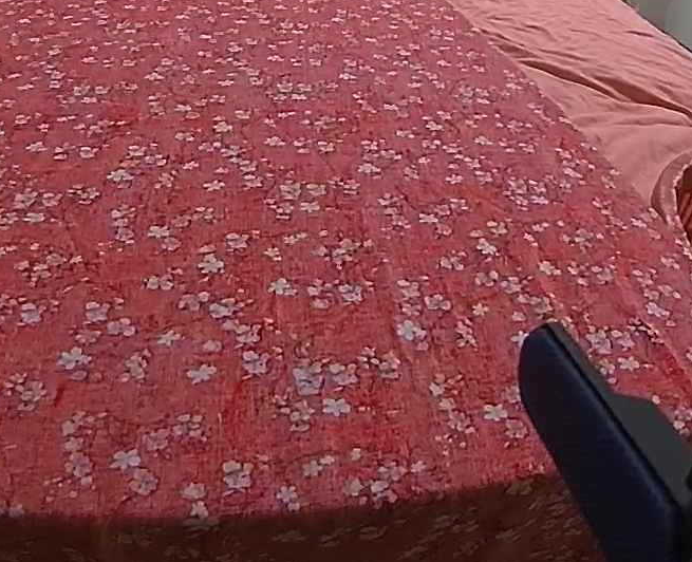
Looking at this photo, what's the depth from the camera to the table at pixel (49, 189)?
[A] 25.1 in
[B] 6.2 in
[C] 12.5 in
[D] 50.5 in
[C] 12.5 in
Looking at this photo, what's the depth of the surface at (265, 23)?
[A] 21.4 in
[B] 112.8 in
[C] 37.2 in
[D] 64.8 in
[A] 21.4 in
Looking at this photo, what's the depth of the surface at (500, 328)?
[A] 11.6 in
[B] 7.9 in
[A] 11.6 in
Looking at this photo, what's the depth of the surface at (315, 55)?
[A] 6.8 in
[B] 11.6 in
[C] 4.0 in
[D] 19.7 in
[D] 19.7 in
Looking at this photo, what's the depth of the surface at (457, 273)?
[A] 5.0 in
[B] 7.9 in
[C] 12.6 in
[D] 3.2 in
[C] 12.6 in
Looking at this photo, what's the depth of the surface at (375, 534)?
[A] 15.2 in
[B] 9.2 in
[B] 9.2 in
